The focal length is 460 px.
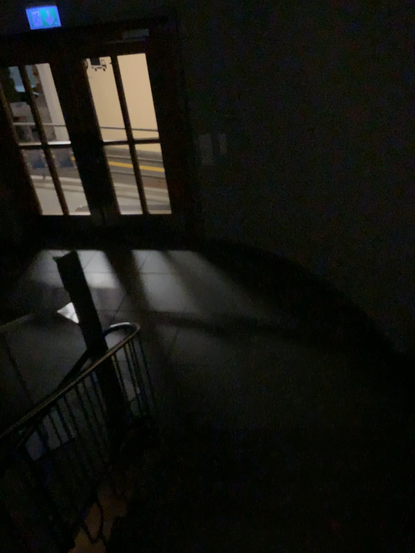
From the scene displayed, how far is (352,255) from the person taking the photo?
13.0ft

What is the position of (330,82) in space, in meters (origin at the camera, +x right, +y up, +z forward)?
(0.94, 1.43, 3.52)

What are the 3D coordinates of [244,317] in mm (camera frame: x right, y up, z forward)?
(348, -435, 4293)

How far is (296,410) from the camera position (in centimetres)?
332

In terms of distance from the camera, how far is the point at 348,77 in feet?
11.0

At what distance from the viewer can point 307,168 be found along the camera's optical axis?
163 inches

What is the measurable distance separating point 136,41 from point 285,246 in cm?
254

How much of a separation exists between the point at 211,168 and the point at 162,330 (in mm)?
1864

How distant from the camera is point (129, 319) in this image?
14.4 feet

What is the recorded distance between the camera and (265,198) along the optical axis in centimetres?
478

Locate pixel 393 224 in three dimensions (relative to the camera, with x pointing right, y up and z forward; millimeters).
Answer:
(1361, 334, 3385)

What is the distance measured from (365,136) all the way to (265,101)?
3.76 feet

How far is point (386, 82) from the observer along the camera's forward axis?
3023 millimetres

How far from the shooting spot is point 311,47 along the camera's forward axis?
11.7 feet

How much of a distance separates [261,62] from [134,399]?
9.83 feet

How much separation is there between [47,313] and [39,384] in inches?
39.1

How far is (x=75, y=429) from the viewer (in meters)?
2.46
